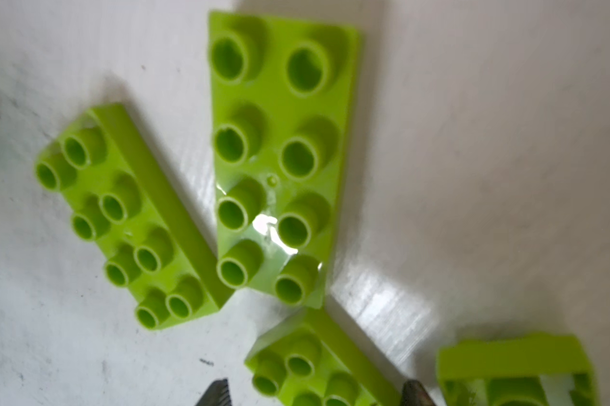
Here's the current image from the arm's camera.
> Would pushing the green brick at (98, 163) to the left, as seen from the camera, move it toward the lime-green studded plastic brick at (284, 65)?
no
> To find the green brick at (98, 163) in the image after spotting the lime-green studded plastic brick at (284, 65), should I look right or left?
left
